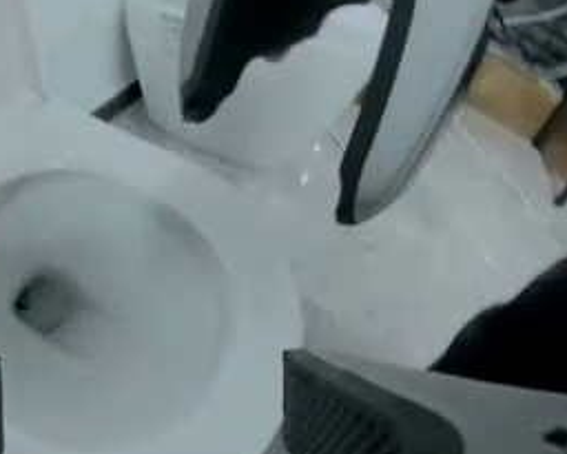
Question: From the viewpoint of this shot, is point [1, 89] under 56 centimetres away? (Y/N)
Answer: Y

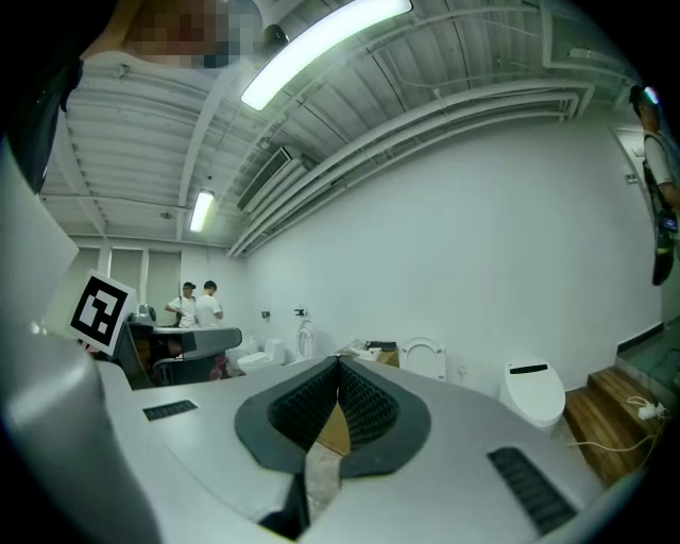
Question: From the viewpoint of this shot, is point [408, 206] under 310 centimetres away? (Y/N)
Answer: Y

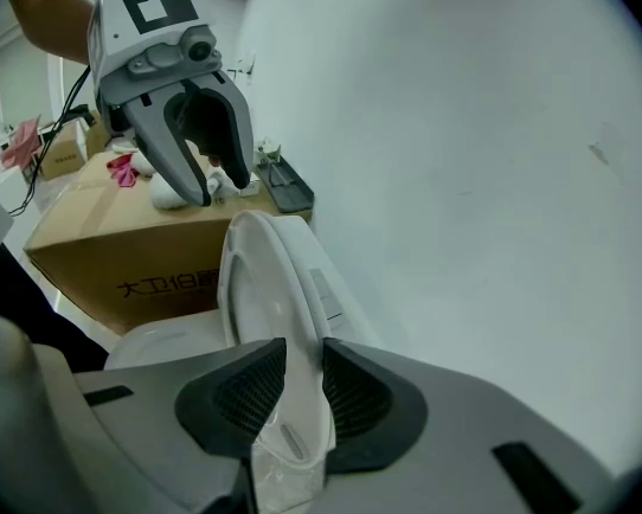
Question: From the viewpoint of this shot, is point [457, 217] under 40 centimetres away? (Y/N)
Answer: Y

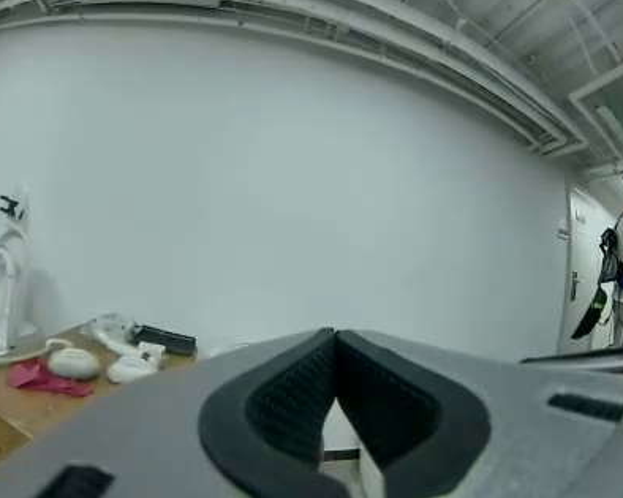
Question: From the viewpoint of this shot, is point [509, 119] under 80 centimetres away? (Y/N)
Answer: N

